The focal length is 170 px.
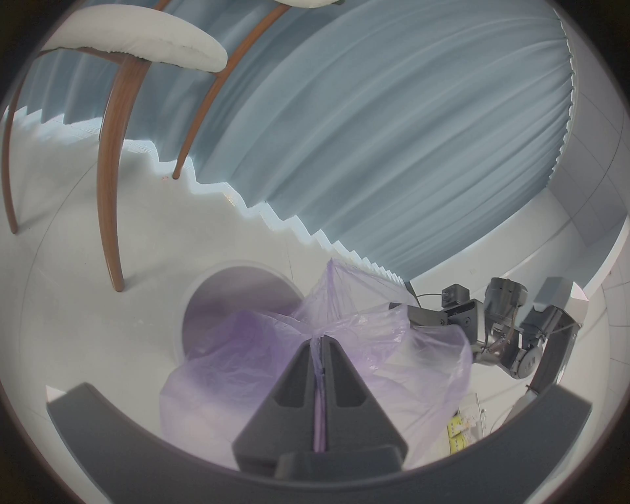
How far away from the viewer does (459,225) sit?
127.0cm

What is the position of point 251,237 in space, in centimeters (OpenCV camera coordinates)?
(-24.0, -5.8, 63.0)

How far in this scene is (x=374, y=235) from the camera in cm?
113.5

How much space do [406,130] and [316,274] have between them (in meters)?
0.775

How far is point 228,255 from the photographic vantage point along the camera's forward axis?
1.676 feet

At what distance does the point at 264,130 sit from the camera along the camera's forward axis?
50.1 centimetres

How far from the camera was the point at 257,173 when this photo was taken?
58.0cm

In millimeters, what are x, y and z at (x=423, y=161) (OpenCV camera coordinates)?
(566, -472, 720)

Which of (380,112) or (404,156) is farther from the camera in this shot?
(404,156)

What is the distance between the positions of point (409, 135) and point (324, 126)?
0.416m

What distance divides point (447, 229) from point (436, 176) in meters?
0.824

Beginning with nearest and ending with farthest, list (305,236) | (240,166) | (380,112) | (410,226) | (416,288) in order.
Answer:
(380,112)
(240,166)
(305,236)
(410,226)
(416,288)

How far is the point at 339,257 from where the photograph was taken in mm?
1133

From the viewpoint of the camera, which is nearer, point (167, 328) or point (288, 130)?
point (167, 328)

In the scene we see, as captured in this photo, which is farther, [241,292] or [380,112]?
[380,112]

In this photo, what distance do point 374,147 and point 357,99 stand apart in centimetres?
28.9

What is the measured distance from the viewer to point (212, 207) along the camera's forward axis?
551 millimetres

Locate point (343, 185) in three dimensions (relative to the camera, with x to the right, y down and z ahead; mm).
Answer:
(137, -319, 766)

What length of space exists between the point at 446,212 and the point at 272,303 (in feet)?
4.488

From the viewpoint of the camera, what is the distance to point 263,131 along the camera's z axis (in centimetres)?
50.4

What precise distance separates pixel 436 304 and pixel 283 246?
92.59 inches

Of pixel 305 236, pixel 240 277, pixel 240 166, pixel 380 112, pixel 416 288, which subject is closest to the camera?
pixel 240 277

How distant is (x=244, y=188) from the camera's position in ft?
2.051
